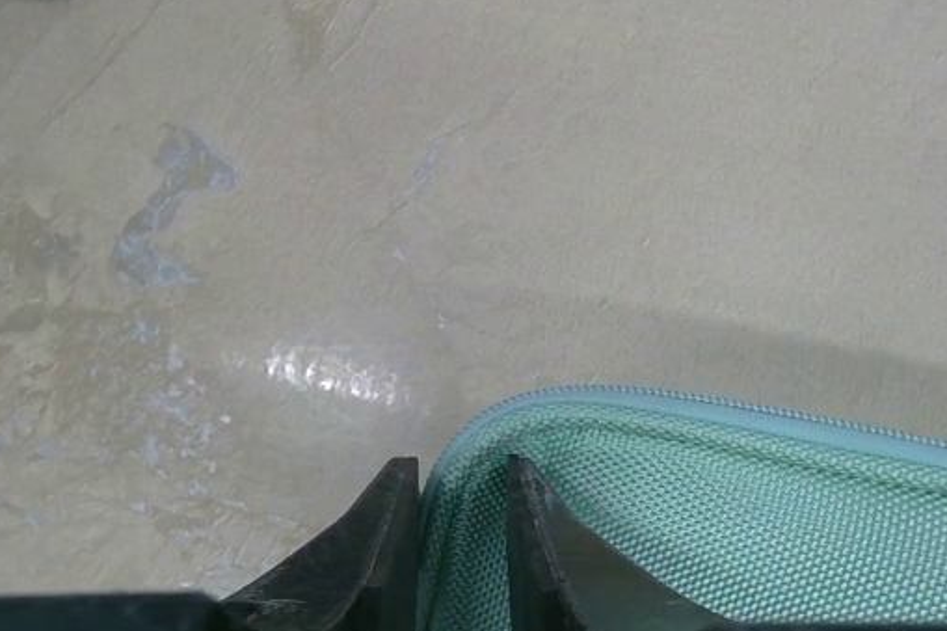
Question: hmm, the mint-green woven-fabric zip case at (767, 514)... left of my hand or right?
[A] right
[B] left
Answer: A

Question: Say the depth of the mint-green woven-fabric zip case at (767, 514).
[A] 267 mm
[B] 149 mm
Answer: B

